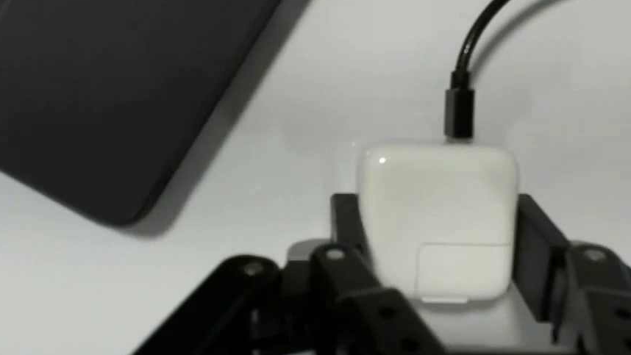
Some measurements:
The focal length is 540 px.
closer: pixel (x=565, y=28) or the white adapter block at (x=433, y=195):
The white adapter block at (x=433, y=195).
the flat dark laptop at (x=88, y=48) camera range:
156 mm.
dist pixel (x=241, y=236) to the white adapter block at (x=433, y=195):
66 mm.
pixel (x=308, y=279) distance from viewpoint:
124 mm.
